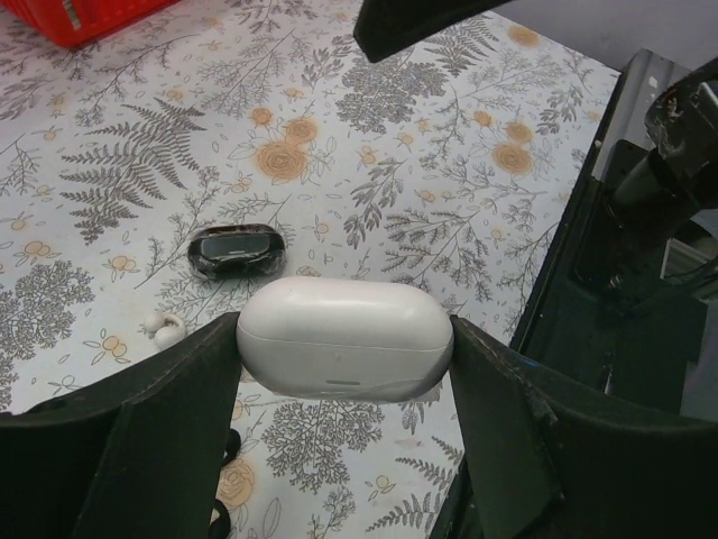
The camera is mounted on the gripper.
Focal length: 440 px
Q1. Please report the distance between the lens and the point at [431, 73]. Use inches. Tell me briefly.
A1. From the viewpoint of this photo, the point at [431, 73] is 18.5 inches away.

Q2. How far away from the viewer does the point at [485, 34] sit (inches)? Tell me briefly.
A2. The camera is separated from the point at [485, 34] by 20.6 inches.

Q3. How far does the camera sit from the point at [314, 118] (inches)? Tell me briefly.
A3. From the lens, the point at [314, 118] is about 16.1 inches away.

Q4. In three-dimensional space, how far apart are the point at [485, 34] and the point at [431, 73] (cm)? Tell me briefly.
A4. The straight-line distance between the point at [485, 34] and the point at [431, 73] is 11.7 centimeters.

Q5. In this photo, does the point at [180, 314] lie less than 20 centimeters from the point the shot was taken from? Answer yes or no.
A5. No.

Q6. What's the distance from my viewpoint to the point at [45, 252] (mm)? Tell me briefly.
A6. The z-distance from the camera to the point at [45, 252] is 306 millimeters.

